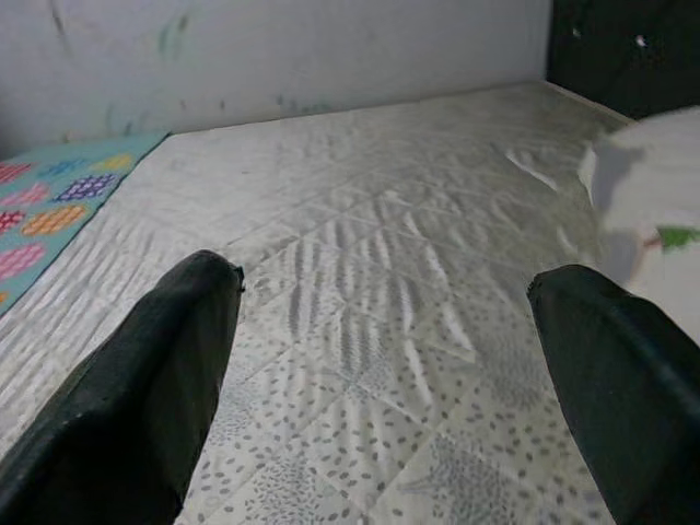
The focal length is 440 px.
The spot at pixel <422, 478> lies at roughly fifteen inches from the camera.
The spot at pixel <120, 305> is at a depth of twenty-six inches.
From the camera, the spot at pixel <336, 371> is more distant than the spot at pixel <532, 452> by four inches.
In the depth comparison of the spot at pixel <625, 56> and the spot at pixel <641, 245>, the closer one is the spot at pixel <641, 245>.
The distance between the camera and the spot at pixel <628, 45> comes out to forty inches.
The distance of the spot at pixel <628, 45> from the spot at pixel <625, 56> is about one inch.
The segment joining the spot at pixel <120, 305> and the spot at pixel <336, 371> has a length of fourteen inches.
